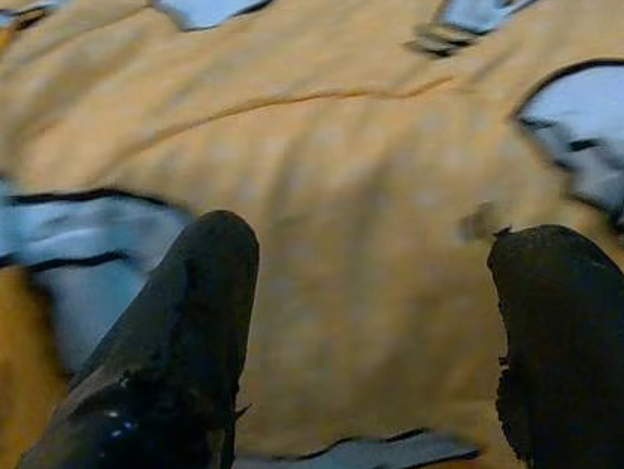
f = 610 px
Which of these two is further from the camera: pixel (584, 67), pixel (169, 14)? Pixel (169, 14).
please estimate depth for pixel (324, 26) Approx. 15.6 inches.
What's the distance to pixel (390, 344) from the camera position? Approx. 14.0 inches.
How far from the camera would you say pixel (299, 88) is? Approx. 13.6 inches.
